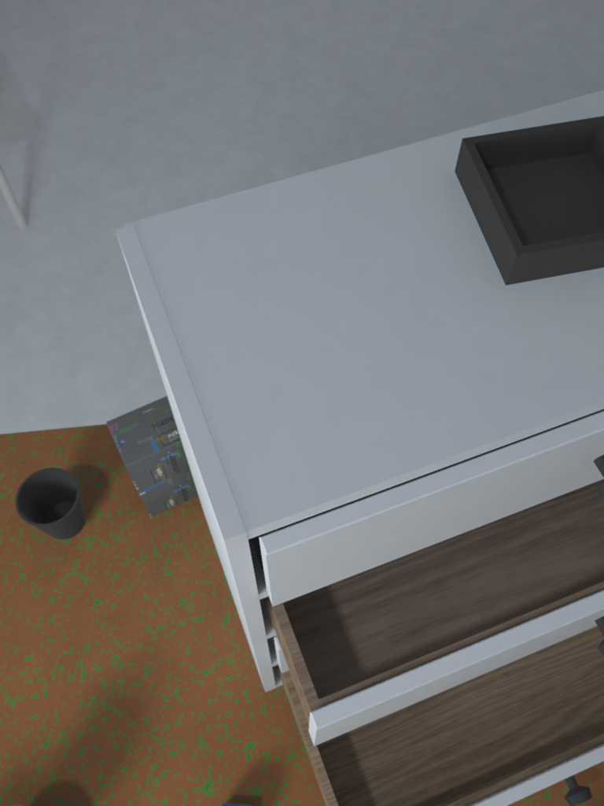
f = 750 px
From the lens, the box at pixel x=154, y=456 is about 86.2 cm away.
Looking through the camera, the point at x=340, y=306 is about 49.6 cm away.
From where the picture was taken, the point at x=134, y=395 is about 202.8 cm away.
